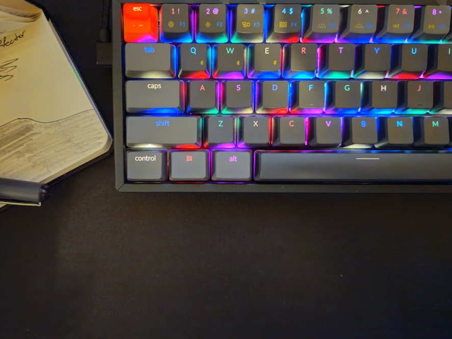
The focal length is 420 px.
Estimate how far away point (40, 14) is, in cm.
24.4
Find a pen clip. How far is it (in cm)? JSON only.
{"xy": [4, 201], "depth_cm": 23.1}
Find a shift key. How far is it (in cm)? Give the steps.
Position in the image: (163, 131)
Endpoints: (126, 131), (200, 131)
Size in pixels = 200 - 126 = 74 px
Actual size ~ 3.9 cm
Distance = focal length * actual size / size in pixels = 420 * 3.9 / 74 = 22.1 cm
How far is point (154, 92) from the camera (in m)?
0.218
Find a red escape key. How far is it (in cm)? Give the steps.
Position in the image: (140, 23)
Endpoints: (136, 3), (144, 41)
Size in pixels = sqrt((144 - 136)**2 + (41 - 3)**2) = 39 px
Actual size ~ 2.0 cm
Distance = focal length * actual size / size in pixels = 420 * 2.0 / 39 = 21.5 cm
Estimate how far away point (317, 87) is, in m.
0.220
